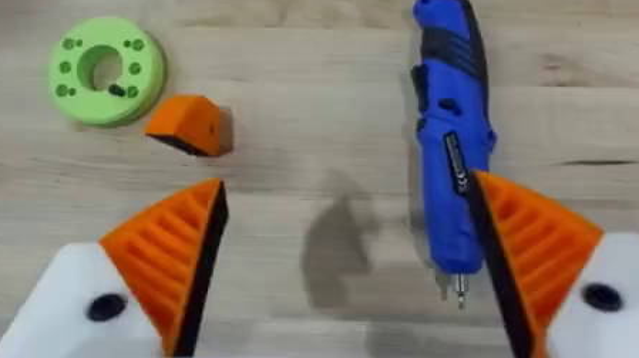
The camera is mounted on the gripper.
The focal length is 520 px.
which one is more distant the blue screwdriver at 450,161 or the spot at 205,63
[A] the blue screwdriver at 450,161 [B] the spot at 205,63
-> B
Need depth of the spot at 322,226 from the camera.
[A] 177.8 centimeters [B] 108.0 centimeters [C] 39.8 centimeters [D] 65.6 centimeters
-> C
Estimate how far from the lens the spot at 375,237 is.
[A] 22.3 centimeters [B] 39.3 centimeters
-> B
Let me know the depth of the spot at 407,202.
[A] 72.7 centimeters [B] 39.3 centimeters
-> B
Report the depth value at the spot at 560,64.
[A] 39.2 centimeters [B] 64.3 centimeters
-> A
